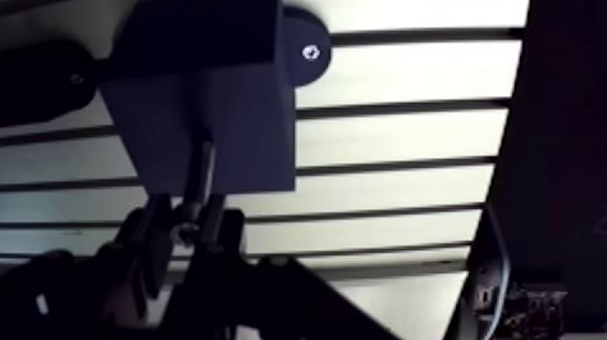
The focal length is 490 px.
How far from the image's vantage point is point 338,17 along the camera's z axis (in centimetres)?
24.3

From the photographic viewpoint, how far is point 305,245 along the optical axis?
1.282ft

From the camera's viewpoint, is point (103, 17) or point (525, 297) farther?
point (525, 297)

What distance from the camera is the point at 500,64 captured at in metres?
0.262

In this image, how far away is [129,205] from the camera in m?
0.357

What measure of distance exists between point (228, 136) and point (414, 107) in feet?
0.430

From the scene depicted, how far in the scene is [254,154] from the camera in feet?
0.712

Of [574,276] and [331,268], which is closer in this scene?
[331,268]

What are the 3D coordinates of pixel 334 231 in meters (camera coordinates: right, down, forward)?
(0.024, 0.047, 0.378)

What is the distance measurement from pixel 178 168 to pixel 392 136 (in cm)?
14.1

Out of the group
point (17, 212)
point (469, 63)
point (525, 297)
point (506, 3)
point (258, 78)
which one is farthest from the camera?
point (525, 297)

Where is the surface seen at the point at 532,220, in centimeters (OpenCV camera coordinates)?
(99.2, 21.7, 195.8)

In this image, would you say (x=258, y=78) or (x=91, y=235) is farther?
(x=91, y=235)

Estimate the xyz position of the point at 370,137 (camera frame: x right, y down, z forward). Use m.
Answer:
(0.042, -0.020, 0.306)

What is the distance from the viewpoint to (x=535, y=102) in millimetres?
1478

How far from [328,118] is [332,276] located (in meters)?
0.171

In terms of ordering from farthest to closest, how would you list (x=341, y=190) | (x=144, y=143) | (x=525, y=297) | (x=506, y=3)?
1. (x=525, y=297)
2. (x=341, y=190)
3. (x=506, y=3)
4. (x=144, y=143)

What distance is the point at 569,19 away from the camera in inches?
48.95

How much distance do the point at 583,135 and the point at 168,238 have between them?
1.792m

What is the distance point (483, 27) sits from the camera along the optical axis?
0.243 metres

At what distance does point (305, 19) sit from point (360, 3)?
0.097 feet

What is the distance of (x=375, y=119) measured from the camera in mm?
294

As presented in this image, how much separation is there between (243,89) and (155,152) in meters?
0.055
